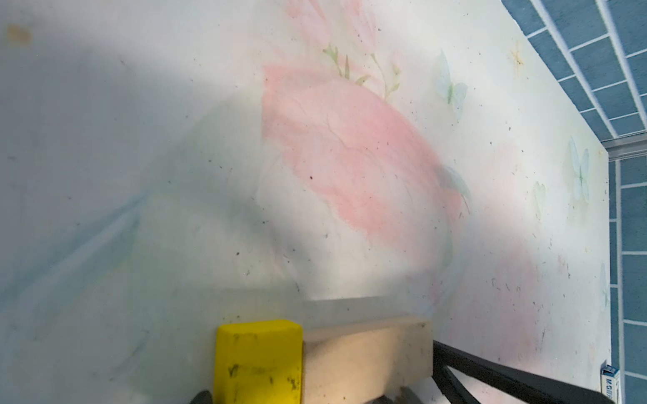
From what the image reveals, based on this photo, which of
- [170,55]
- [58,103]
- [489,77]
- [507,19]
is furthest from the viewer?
[507,19]

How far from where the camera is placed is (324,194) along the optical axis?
0.431 feet

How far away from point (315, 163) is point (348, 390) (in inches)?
3.67

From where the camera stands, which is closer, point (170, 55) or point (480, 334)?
point (170, 55)

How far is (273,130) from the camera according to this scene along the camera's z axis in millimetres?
118

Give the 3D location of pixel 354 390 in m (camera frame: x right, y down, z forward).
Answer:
(0.013, 0.076, 0.114)

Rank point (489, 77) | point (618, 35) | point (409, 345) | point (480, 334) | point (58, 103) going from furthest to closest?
point (618, 35), point (489, 77), point (480, 334), point (409, 345), point (58, 103)

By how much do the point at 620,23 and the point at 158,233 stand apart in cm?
50.7

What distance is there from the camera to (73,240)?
0.240 feet

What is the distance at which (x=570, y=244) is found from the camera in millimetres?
399

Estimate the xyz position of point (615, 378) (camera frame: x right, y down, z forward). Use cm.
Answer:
(48.4, 27.6, 47.3)

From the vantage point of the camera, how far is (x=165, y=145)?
0.091 meters

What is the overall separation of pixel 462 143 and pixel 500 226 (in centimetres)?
8.6

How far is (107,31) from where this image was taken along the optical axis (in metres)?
0.086

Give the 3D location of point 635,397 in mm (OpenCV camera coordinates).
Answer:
(583, 343, 531)

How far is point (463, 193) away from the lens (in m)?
0.219

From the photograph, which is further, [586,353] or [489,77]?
[586,353]

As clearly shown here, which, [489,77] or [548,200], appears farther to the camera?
[548,200]

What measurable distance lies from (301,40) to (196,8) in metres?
0.045

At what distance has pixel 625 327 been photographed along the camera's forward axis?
1.837 ft

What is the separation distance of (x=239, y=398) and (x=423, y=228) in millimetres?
140

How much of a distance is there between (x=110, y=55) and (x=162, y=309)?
0.075 m

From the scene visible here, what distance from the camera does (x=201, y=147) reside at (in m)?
0.099
